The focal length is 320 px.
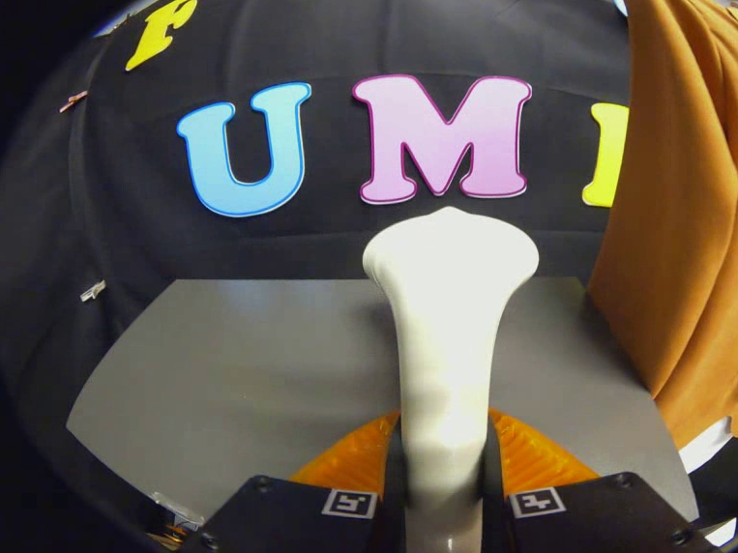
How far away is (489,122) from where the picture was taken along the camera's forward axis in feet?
1.69

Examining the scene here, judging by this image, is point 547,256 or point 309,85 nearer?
point 309,85

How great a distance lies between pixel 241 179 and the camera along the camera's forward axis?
632 millimetres

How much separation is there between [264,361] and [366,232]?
46.4 cm

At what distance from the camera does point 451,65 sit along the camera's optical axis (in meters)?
0.47

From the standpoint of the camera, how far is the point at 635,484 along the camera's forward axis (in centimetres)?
4.3

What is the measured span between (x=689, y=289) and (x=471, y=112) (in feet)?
1.80

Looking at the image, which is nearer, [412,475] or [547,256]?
[412,475]

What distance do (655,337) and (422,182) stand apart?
0.54 metres

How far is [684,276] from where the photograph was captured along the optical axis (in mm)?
113

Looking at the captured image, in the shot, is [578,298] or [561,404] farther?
[578,298]

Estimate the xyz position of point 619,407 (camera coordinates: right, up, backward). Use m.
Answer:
(0.165, -0.107, -0.149)

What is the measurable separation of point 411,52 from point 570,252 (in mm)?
634

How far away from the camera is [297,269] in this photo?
73.4 centimetres

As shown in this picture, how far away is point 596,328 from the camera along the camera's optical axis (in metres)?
0.22

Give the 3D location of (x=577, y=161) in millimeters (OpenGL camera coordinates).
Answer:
(428, 291, -526)

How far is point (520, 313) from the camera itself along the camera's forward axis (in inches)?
10.12
